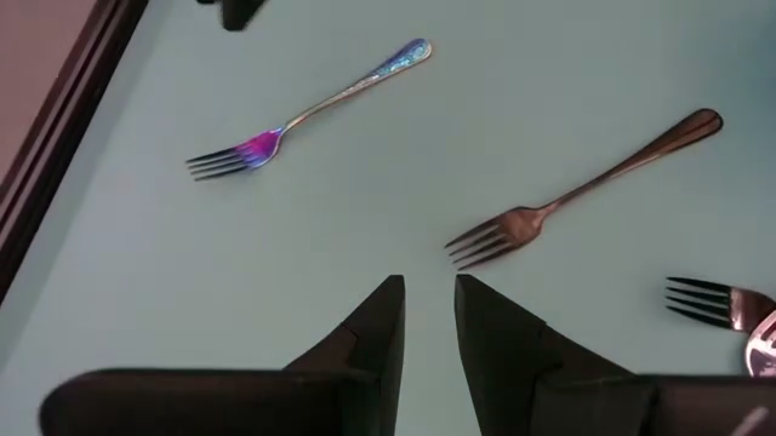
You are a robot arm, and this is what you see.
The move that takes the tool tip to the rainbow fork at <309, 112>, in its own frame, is 7.5 cm left, 3.1 cm up and 22.3 cm forward.
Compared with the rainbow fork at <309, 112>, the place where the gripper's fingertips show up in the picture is lower.
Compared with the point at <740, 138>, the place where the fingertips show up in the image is lower.
